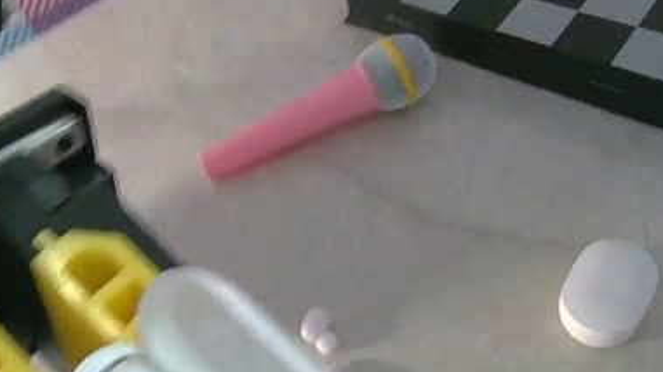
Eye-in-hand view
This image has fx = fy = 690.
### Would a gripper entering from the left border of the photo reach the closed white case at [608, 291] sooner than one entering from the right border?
no

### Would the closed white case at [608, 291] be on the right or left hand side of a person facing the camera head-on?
left

